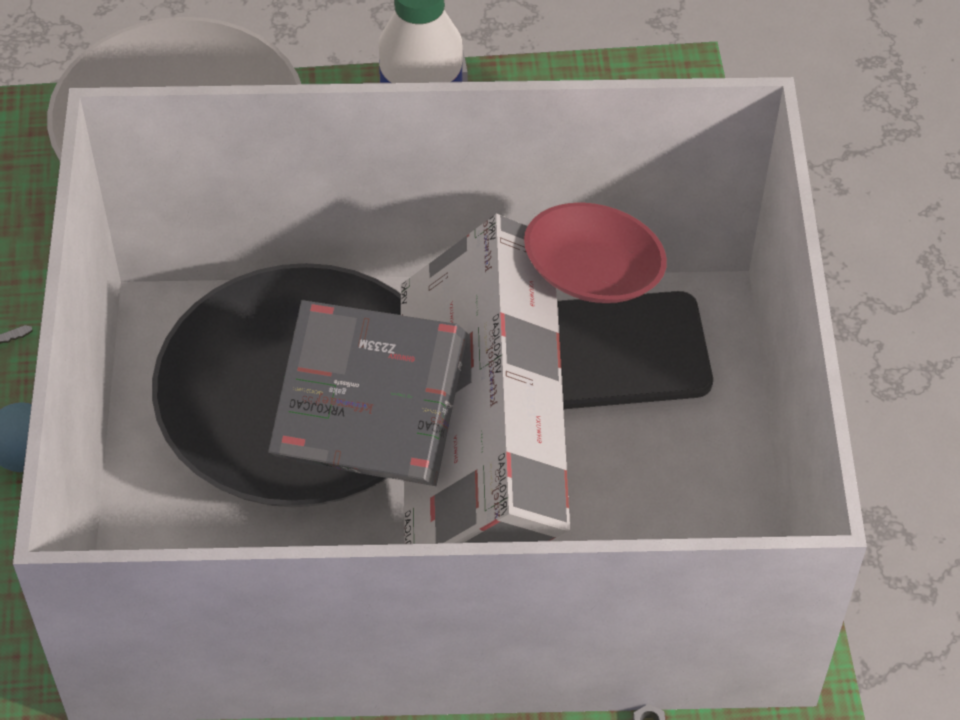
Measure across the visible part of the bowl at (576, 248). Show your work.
Actual size ≈ 7.8 cm
Endpoints: (524, 238), (665, 267)
Apparent size = sqrt((665 - 524)^2 + (267 - 238)^2) = 144 px
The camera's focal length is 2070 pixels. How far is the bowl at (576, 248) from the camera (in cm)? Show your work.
Depth = focal length * actual size / apparent size = 2070 * 7.8 / 144 = 112.1 cm
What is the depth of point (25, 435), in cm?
116.4
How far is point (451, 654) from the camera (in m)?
1.050
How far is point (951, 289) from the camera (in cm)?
245.4
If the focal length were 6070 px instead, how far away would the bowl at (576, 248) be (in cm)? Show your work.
Depth = focal length * actual size / apparent size = 6070 * 7.8 / 144 = 328.8 cm
